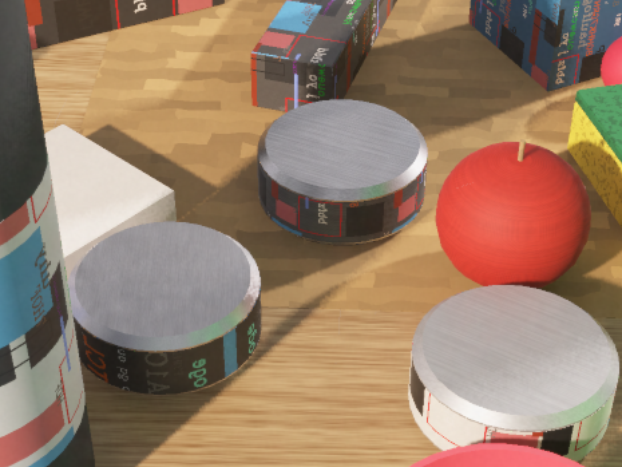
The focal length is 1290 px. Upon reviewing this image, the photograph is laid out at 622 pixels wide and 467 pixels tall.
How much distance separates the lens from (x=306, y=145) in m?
0.642

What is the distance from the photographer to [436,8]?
818 mm

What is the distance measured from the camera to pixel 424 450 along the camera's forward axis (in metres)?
0.534

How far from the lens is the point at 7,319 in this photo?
1.389 feet

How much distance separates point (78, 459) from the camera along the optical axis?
495 millimetres

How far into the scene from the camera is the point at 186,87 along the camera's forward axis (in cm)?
74.6

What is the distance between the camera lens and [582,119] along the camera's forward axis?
0.673 meters

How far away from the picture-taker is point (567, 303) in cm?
55.3

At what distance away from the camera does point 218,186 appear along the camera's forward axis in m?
0.673
